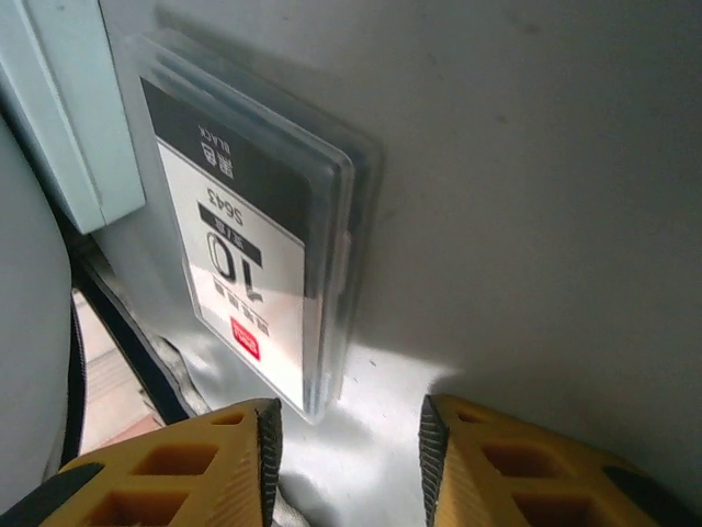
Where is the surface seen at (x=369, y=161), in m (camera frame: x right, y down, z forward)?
(0.003, -0.017, 0.073)

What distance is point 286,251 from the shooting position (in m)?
0.08

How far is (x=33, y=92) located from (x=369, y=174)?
100 millimetres

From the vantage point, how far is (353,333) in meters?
0.10

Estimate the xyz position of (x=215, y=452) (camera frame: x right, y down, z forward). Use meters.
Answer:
(-0.022, 0.031, 0.069)

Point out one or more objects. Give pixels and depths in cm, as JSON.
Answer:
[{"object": "black white-labelled case", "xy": [247, 231], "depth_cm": 8.9}]

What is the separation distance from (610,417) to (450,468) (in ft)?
0.09

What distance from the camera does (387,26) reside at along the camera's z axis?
0.198ft

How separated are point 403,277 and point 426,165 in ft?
0.08

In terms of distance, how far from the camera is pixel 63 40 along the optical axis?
109mm

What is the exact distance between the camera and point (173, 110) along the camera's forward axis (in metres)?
0.09

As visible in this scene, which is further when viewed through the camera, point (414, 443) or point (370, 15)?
point (414, 443)

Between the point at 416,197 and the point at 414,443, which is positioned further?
the point at 414,443

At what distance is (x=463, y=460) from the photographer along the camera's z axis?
0.07 m

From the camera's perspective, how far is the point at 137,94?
120 mm

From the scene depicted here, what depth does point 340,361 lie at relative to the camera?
107 millimetres

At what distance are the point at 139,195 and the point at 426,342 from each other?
116 millimetres
